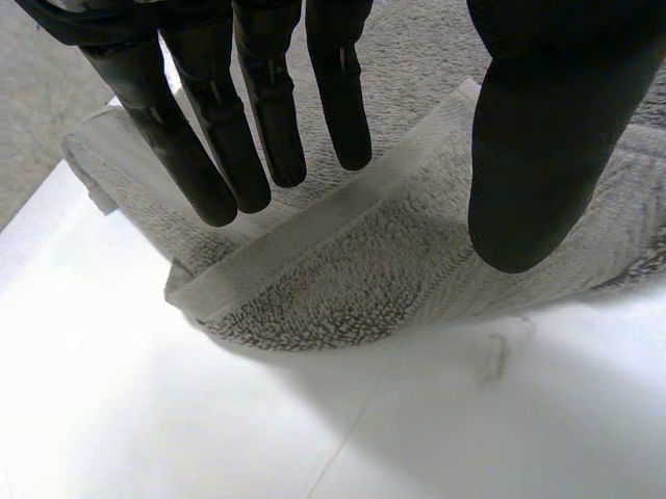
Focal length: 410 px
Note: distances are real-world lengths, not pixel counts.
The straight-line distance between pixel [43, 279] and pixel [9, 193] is 214 mm.
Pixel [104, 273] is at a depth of 306 mm.
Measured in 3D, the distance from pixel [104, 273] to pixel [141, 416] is 140 mm.
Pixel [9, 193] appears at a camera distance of 493 mm.
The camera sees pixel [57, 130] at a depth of 505 mm.
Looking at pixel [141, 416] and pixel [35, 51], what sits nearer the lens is pixel [141, 416].
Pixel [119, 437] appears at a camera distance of 210 mm.
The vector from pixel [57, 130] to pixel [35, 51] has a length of 88 mm.
